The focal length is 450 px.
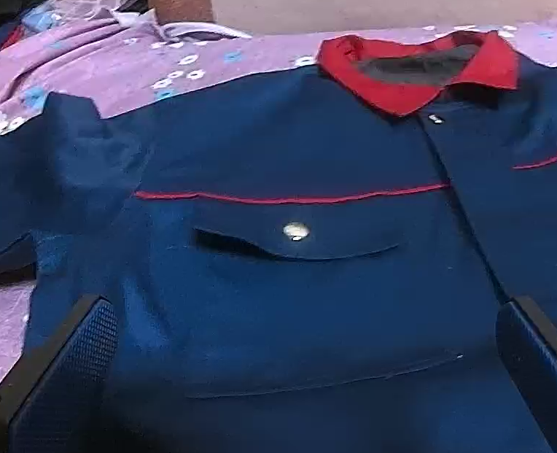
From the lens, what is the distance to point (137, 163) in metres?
0.32

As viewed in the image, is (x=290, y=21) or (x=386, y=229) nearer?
(x=386, y=229)

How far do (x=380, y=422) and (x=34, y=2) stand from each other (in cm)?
77.4

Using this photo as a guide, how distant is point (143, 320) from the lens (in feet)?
0.72

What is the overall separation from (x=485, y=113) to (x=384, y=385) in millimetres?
250

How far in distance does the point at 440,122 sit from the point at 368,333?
19.3 centimetres

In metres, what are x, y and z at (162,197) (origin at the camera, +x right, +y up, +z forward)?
(-0.076, 0.018, 0.286)

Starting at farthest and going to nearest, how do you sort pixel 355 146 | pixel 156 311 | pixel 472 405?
1. pixel 355 146
2. pixel 156 311
3. pixel 472 405

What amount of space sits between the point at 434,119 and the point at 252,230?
17.5 cm

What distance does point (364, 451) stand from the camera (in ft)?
0.55

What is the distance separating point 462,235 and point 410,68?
19.9 centimetres

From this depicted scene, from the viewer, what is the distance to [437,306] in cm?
22.7

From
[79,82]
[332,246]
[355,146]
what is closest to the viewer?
[332,246]

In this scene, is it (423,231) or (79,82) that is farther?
(79,82)

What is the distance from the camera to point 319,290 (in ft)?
0.80

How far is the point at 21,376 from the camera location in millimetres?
77

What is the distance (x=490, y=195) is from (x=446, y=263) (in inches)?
2.67

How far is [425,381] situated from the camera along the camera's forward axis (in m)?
0.19

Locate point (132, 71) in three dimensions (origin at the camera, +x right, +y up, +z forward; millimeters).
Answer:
(-172, 174, 478)

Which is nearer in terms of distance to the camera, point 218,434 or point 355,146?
point 218,434

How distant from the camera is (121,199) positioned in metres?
0.28

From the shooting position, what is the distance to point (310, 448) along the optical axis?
6.75 inches

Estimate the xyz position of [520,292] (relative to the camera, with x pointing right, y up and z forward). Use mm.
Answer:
(134, -41, 223)
